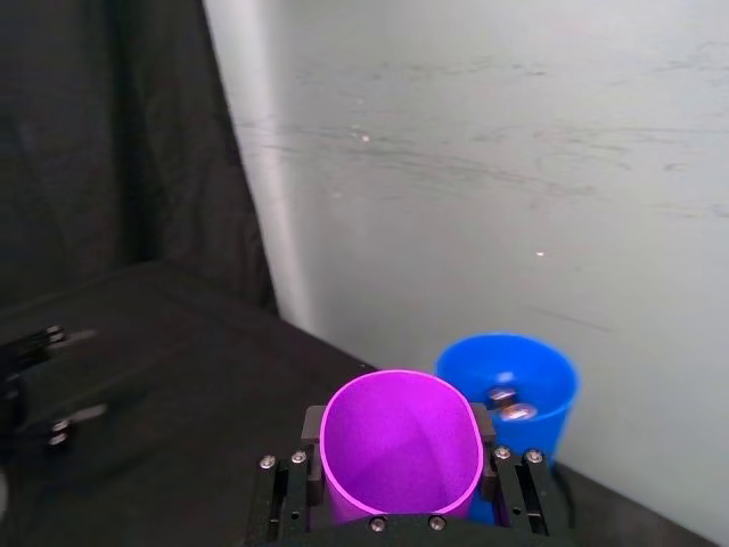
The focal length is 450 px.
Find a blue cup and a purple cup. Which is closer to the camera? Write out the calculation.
Blue cup: pixel (480, 364), depth ~ 23.9 cm
Purple cup: pixel (401, 439), depth ~ 16.8 cm
Depths: 16.8 < 23.9
Closer: purple cup
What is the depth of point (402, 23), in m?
0.64
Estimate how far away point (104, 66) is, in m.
0.70
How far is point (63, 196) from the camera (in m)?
0.71
